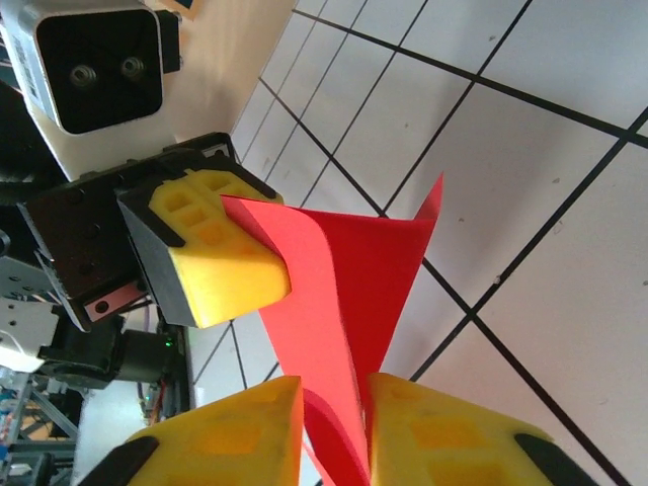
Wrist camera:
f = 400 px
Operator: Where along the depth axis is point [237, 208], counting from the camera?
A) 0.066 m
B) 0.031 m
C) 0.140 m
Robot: C
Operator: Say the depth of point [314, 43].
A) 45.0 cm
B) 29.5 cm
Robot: A
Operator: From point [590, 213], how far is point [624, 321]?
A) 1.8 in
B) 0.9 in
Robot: A
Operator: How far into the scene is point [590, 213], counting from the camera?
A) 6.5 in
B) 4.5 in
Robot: A
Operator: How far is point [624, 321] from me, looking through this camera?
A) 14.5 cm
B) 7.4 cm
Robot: A
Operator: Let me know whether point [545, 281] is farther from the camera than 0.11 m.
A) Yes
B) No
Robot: A
